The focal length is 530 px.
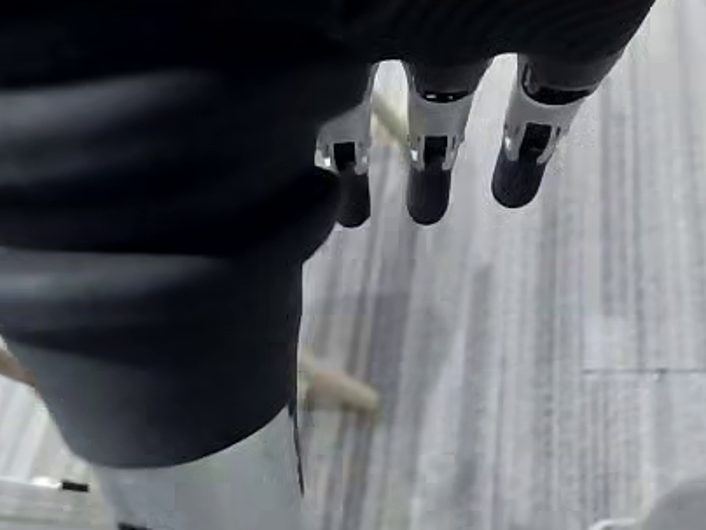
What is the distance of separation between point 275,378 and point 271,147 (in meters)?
0.025

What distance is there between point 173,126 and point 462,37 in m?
0.044

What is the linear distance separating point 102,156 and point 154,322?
1.5 centimetres

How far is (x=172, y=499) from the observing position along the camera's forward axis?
2.40 inches

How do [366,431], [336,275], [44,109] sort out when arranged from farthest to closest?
[336,275], [366,431], [44,109]

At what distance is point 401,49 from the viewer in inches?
2.75

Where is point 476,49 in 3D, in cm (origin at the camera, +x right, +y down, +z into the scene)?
(1.7, -2.9, 7.5)

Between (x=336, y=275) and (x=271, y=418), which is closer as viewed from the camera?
(x=271, y=418)

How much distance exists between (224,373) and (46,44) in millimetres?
32

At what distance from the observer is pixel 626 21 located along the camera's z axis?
0.079m

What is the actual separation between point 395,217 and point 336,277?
10.4cm

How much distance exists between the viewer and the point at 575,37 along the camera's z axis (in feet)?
0.258

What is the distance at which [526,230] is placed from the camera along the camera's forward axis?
545mm

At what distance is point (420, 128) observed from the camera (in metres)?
0.152

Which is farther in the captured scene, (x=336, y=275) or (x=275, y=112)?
(x=336, y=275)

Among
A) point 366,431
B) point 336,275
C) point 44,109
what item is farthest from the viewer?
point 336,275

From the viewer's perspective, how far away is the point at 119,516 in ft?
0.215

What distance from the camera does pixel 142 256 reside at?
48 mm

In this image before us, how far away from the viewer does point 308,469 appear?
1.848ft

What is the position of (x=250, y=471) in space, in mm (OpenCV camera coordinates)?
(-12, 25, 61)

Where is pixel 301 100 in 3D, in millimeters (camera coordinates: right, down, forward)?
(-5, -15, 50)
